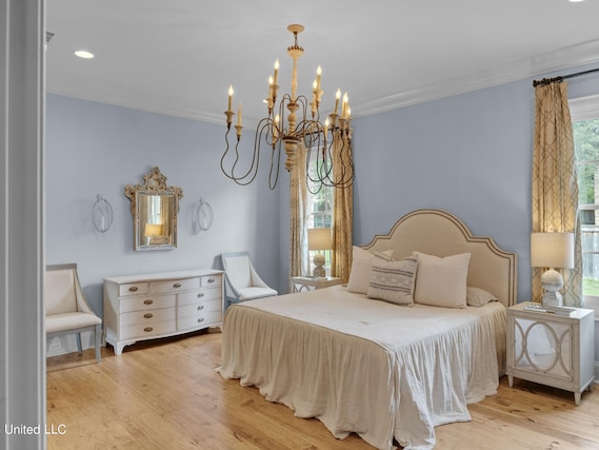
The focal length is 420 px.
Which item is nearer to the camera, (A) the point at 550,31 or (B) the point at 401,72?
(A) the point at 550,31

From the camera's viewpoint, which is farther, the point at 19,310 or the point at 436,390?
the point at 436,390

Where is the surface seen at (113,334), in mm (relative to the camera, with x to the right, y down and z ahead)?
(-1926, 1133, 4401)

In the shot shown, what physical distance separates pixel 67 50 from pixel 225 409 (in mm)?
3072

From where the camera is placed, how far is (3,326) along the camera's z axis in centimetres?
43

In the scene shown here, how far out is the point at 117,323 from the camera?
170 inches

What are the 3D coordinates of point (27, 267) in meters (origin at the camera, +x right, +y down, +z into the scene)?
(-0.29, 0.04, 0.45)

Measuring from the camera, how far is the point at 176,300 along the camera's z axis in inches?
184

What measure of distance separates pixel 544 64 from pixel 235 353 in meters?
3.58

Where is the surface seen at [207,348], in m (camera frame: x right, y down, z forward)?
(-0.97, 1.30, 4.46)

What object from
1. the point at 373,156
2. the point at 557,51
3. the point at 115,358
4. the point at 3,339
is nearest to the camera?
the point at 3,339

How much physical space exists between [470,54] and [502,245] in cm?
171

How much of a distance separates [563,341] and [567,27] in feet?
7.46

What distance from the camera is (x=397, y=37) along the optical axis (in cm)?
317

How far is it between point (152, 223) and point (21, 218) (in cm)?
473

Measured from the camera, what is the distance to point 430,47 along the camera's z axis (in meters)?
3.36

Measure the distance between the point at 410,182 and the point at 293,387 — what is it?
256 centimetres

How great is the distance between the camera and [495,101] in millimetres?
3872

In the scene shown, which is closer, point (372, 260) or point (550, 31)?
point (550, 31)

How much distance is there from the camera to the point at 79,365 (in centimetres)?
398

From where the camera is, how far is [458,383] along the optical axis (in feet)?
9.48

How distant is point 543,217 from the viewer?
11.5 ft

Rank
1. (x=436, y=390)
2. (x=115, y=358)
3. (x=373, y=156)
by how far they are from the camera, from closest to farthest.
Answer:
(x=436, y=390) → (x=115, y=358) → (x=373, y=156)
